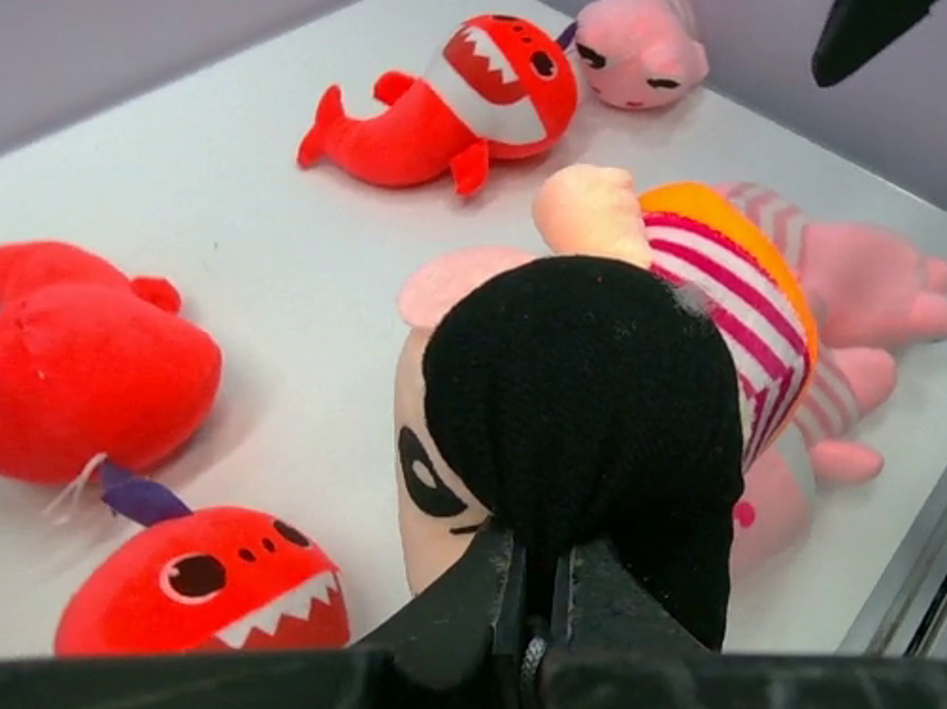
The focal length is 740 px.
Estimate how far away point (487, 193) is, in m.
0.597
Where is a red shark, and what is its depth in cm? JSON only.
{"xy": [497, 97], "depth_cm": 55.0}
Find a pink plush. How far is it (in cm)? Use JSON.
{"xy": [880, 295], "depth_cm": 47.6}
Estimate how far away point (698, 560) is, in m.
0.142
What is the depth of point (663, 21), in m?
0.622
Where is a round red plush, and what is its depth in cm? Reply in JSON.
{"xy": [87, 366], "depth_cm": 36.7}
